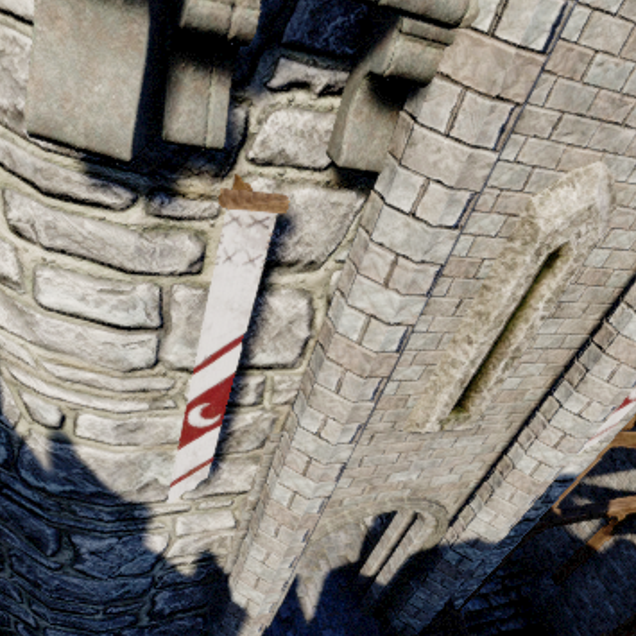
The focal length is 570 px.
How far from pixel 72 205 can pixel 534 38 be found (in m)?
2.60

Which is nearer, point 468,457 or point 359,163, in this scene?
point 359,163

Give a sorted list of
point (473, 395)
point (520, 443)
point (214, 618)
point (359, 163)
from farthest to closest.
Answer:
point (214, 618) → point (520, 443) → point (473, 395) → point (359, 163)

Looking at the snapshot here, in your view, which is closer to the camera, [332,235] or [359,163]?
[359,163]

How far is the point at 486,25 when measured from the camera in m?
2.91

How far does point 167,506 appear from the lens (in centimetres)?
526

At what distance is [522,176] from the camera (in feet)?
13.6

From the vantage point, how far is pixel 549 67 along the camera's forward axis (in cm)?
368

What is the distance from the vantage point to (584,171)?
14.1ft

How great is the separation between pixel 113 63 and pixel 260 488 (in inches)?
159

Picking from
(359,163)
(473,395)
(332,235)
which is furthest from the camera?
(473,395)

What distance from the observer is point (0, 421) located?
468 cm

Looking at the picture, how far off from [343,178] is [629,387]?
12.4ft

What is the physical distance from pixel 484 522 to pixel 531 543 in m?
11.6

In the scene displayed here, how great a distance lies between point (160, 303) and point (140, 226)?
586 mm

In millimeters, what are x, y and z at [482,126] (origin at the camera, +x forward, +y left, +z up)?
(3111, -860, 982)

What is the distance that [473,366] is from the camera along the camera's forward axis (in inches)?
203

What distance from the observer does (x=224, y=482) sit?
17.5 ft

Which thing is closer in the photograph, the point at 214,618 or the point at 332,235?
the point at 332,235

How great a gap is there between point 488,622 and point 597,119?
51.4 ft

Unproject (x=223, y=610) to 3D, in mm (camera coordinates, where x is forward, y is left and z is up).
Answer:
(6459, 1119, -3464)

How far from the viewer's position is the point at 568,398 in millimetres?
5771

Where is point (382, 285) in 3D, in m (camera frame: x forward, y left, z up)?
(3.72, -0.41, 0.19)
